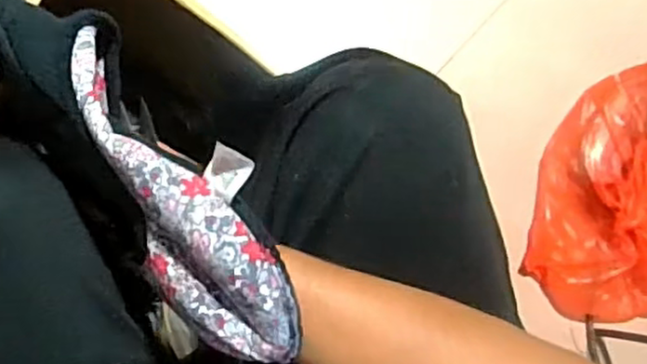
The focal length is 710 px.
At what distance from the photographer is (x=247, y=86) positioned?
66.7 cm

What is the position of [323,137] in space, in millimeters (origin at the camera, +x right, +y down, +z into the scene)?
(0, -29, 465)

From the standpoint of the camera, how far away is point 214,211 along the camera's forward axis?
0.330 m

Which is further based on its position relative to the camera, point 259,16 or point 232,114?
point 259,16

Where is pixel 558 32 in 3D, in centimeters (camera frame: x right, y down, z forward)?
(32.7, -20.9, 99.8)

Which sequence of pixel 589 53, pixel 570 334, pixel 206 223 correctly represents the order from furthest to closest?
pixel 589 53 → pixel 570 334 → pixel 206 223

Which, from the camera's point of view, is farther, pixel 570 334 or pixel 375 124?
pixel 570 334

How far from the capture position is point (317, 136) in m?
0.468

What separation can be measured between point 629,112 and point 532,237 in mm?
197

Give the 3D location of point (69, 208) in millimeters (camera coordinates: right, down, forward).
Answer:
(-149, 15, 410)

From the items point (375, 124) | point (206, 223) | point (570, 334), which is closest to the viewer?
point (206, 223)

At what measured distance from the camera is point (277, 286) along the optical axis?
333mm

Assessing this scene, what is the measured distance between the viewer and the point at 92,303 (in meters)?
0.414

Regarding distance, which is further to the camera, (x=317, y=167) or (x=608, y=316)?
(x=608, y=316)

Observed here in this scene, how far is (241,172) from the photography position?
0.324 m

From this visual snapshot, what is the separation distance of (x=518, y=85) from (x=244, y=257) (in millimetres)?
696

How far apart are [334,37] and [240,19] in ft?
0.447

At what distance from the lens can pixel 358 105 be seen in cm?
45.7

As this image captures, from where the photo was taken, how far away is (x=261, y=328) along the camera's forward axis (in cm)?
34.3

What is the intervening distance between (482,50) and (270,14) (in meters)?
0.310

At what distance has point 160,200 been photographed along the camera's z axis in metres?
0.330

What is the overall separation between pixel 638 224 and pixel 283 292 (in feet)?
2.186

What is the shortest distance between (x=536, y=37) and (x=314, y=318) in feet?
2.247
